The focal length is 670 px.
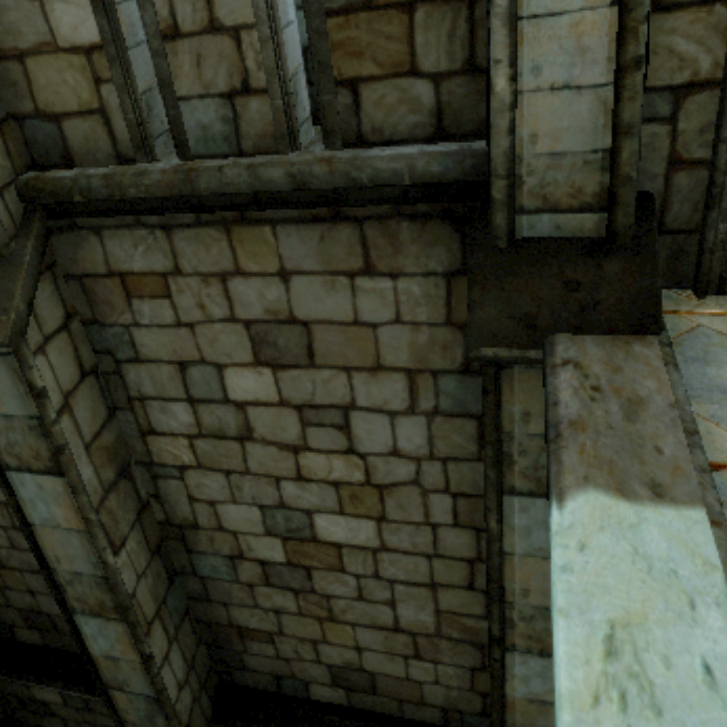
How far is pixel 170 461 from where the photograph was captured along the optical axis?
5.66 m

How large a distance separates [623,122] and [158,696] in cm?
615

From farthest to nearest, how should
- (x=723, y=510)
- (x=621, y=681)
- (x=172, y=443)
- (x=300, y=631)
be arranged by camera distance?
(x=300, y=631)
(x=172, y=443)
(x=723, y=510)
(x=621, y=681)

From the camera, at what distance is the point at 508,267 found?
11.3 ft

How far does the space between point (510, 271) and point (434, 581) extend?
3.28 meters

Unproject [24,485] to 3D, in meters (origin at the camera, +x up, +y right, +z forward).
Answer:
(-0.94, -2.65, 5.10)

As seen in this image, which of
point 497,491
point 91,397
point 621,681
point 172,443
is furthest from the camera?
point 172,443

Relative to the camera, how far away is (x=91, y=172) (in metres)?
4.05

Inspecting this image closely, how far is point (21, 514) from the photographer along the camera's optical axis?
5299 mm

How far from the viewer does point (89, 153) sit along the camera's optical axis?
13.4 ft

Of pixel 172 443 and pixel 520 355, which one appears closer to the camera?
pixel 520 355

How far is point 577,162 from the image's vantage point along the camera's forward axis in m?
3.18

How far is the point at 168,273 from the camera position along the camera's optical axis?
448 centimetres

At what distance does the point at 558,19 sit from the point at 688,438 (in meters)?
1.79

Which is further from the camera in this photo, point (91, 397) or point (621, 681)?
point (91, 397)

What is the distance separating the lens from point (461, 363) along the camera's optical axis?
4447mm

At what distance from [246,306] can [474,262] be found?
172 centimetres

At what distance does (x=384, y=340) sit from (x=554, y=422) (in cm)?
178

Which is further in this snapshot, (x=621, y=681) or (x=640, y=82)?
(x=640, y=82)

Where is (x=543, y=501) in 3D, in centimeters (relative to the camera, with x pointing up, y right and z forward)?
(-76, 100, 400)

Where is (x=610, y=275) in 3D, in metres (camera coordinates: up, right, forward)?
(0.44, 1.18, 3.33)

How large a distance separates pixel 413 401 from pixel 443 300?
0.84 meters

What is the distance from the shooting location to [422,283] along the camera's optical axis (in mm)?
4145
